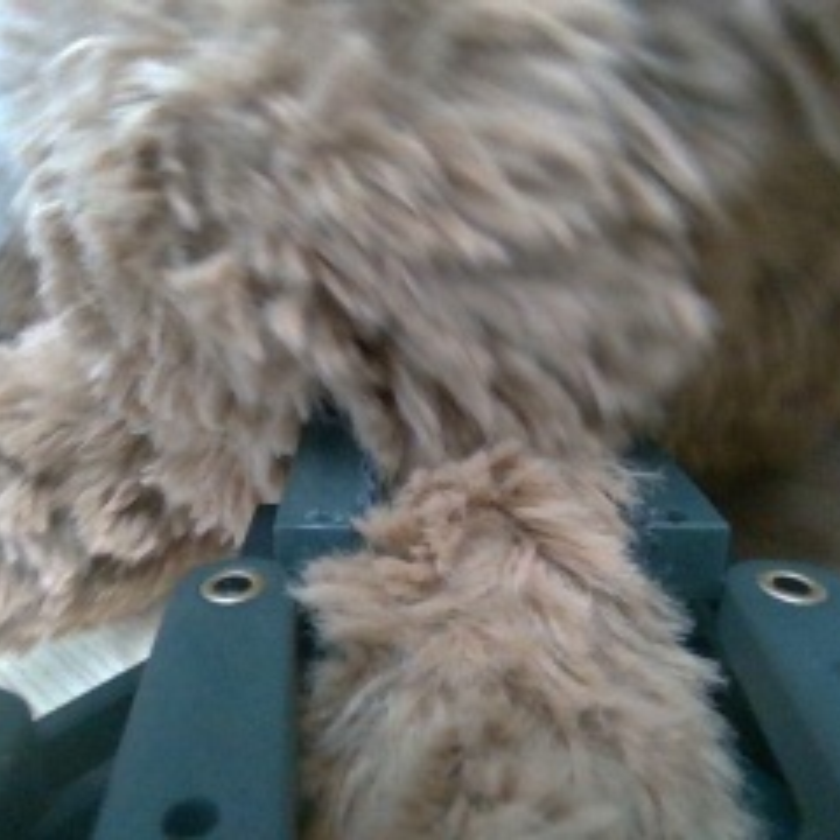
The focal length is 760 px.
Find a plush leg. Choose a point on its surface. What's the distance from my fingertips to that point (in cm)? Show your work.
Where the fingertips would meet: pixel (461, 464), depth ≈ 11.2 cm
Plush leg: pixel (512, 722), depth ≈ 6.0 cm
Ahead = object depth − fingertip depth = 6.0 − 11.2 = -5.2 cm
Right of the fingertips ≈ 0.0 cm
Down from the fingertips ≈ 1.7 cm
Straight-line distance = √(ahead² + right² + down²) = √((-5.2)² + 0.0² + 1.7²) = 5.5 cm
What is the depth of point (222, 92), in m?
0.073
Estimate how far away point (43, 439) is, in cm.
11.1
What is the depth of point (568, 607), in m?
0.067
